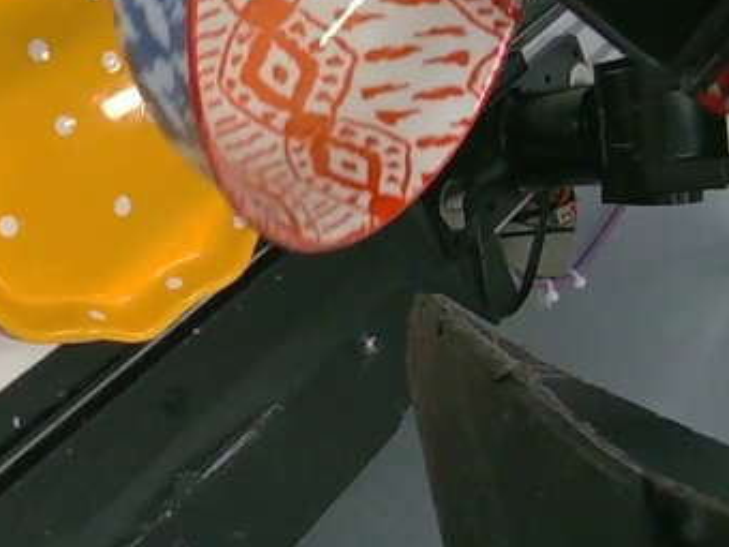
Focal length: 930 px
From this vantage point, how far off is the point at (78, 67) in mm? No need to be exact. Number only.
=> 341
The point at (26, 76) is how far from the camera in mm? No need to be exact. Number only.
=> 326
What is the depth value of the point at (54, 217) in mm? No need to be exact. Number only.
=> 338
